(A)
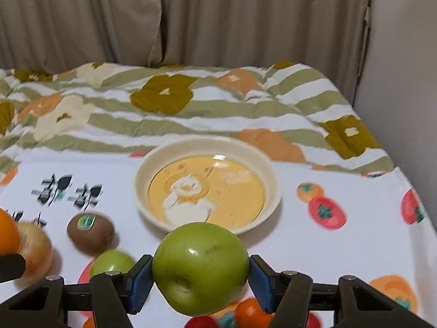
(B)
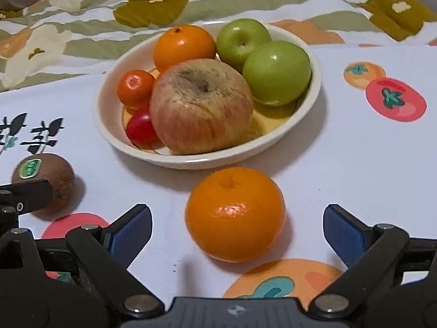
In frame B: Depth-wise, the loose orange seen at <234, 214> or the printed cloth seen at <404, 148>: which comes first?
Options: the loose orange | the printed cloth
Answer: the loose orange
